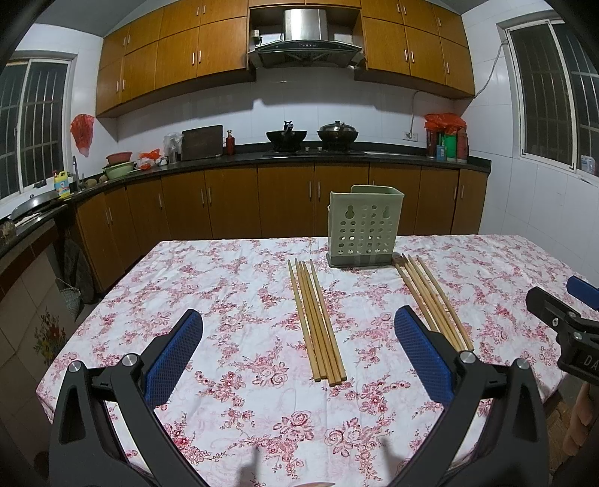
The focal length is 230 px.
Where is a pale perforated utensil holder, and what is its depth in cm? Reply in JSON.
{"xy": [365, 215], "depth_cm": 39.2}
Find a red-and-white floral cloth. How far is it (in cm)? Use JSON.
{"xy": [246, 391], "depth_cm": 20.1}
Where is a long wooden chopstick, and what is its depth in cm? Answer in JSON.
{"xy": [431, 276], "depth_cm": 38.5}
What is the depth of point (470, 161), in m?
1.67
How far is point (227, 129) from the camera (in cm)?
185.1
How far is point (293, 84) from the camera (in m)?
1.71
